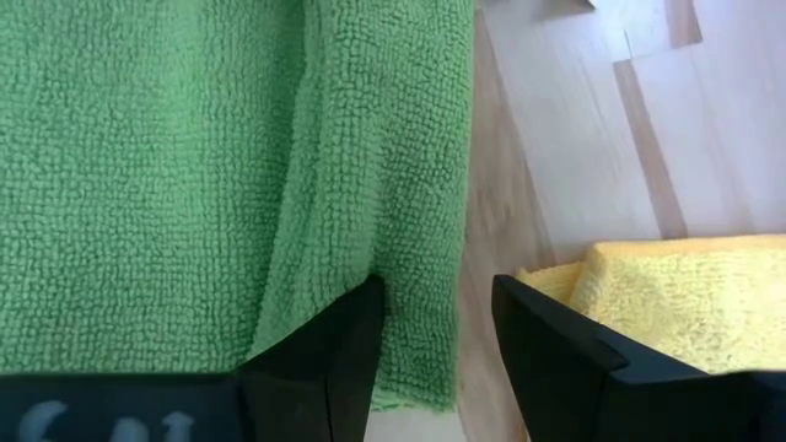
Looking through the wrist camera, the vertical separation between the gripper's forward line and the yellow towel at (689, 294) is one centimetre down.
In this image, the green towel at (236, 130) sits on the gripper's left.
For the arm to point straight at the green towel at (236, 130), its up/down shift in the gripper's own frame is four centimetres up.
